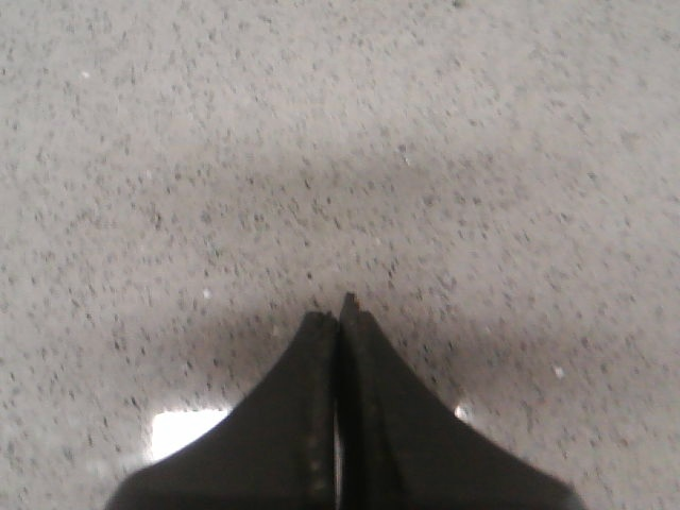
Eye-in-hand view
Comparing the spot at (407, 253) and the spot at (424, 396), the more distant object is the spot at (407, 253).
Looking through the camera, the spot at (485, 70) is about 21.9 cm away.
The camera sees the spot at (134, 147) at a depth of 21.1 cm.
The camera is separated from the spot at (216, 391) by 19.6 cm.
